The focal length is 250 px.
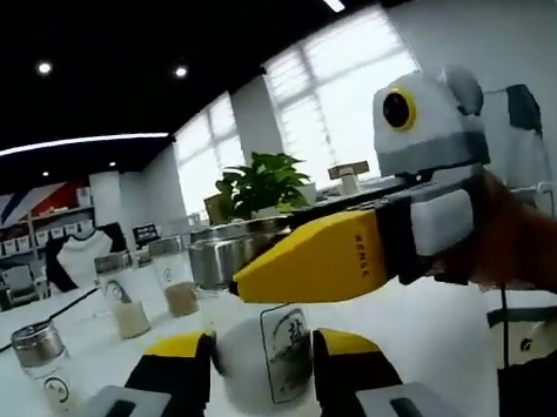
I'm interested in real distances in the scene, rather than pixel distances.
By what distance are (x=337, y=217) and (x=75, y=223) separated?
17.286 ft

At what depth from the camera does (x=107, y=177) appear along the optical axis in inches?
173.64

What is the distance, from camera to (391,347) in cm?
16.3

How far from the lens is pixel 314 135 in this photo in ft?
8.64

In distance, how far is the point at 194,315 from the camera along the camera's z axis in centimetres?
33.3

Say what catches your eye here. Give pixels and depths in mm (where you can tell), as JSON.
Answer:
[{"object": "white tabletop", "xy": [21, 414]}, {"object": "seasoning bottle", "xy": [274, 348], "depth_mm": 84}]

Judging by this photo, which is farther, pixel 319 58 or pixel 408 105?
pixel 319 58

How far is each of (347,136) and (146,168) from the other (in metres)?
4.62

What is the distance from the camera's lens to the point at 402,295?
247 millimetres

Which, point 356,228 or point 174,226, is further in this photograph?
point 174,226

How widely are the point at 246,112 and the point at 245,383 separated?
3.34 meters

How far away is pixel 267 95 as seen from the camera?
285.9 cm

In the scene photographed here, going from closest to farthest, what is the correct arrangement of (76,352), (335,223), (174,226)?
(335,223)
(76,352)
(174,226)

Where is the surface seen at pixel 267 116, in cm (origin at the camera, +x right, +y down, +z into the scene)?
(-12.8, -113.8, 291.1)

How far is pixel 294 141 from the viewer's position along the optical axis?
2.79 metres

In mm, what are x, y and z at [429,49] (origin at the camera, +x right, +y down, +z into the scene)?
(1434, -1506, 1632)

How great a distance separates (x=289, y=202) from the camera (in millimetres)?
1008

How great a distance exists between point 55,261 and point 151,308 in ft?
2.97
